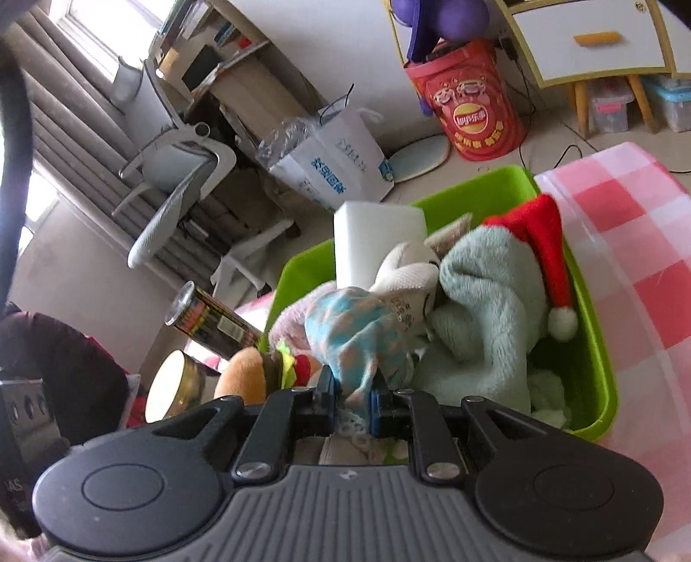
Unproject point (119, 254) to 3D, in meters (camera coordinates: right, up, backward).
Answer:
(-1.162, 0.233, -1.329)

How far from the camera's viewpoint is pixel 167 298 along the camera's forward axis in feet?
5.322

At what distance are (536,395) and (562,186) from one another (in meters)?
0.221

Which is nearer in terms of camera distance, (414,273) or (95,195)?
(414,273)

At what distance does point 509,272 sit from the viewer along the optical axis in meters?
0.139

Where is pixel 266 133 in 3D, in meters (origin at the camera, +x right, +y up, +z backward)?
(-0.305, 0.626, -1.072)

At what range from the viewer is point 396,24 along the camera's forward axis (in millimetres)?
659

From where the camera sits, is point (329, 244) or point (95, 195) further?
point (95, 195)

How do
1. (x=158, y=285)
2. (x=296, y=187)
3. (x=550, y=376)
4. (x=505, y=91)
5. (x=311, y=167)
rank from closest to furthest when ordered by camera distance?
(x=550, y=376) → (x=505, y=91) → (x=311, y=167) → (x=296, y=187) → (x=158, y=285)

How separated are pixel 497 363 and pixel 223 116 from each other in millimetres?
1230

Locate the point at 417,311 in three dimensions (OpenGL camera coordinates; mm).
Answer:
(35, -6, -161)

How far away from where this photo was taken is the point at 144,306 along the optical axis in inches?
59.47

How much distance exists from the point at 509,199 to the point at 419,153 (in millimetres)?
958

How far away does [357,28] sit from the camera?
2.590ft

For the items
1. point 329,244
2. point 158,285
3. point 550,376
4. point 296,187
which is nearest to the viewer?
point 550,376

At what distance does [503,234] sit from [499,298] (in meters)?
0.035

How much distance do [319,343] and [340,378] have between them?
0.019 m

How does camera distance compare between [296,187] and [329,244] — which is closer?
[329,244]

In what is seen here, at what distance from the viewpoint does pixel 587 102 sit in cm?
53.1

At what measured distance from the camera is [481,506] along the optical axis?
0.044 metres

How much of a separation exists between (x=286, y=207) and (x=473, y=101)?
2.995 ft

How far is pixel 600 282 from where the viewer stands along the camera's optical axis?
179 millimetres

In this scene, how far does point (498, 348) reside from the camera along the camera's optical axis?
5.12 inches
